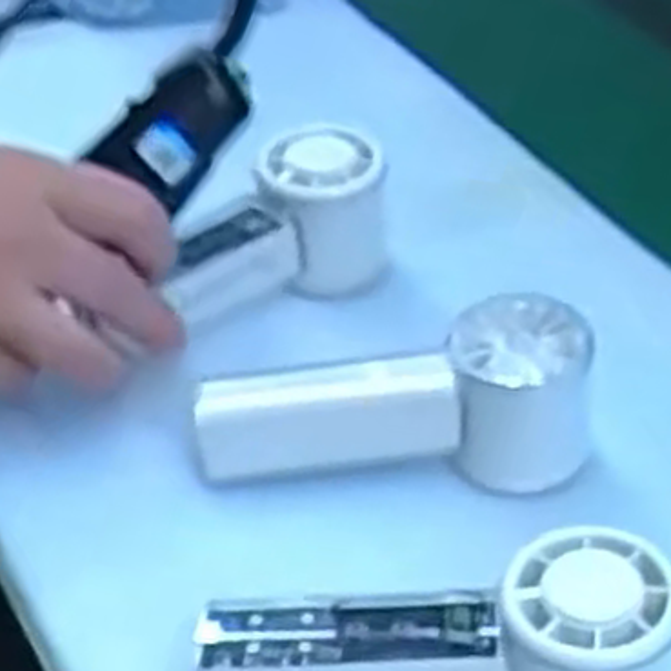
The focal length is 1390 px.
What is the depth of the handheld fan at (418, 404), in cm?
54.6
